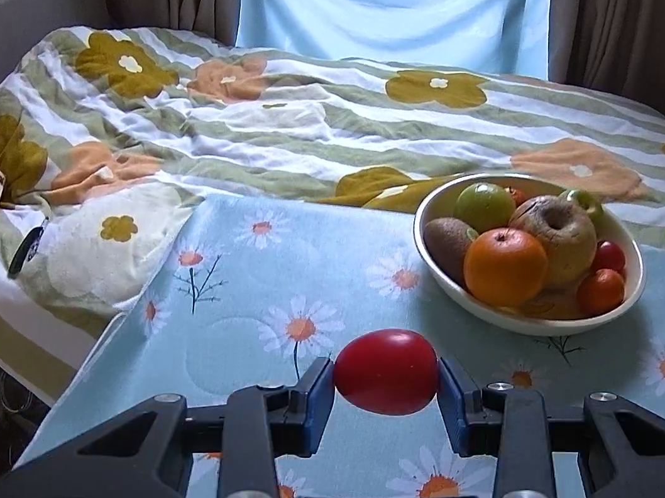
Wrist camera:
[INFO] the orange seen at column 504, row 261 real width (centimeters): 5.5
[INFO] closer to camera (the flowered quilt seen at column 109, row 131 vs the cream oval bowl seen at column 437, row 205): cream oval bowl
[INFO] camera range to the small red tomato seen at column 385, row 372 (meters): 0.138
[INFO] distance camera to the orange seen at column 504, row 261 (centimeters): 29.2
